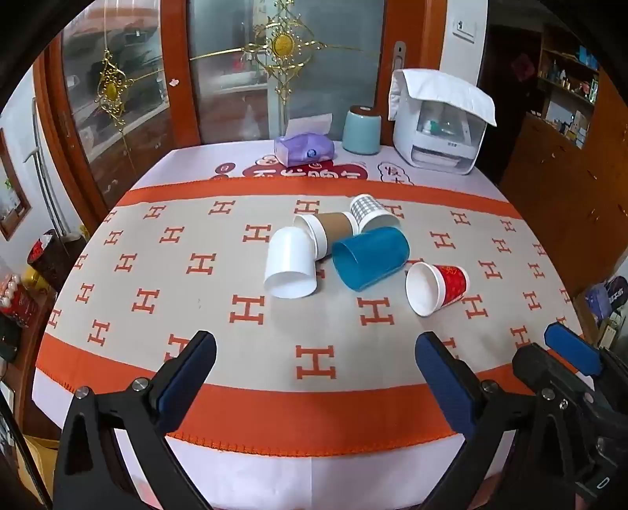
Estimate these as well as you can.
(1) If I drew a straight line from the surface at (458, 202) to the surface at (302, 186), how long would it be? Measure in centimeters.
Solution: 38 centimeters
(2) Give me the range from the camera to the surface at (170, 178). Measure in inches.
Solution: 21 inches or so.
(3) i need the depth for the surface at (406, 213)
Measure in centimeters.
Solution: Estimated at 46 centimeters.
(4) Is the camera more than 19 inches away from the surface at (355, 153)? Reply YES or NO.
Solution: YES
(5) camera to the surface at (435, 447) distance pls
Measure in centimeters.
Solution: I'd estimate 19 centimeters.
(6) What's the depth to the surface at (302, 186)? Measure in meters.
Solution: About 0.51 meters.
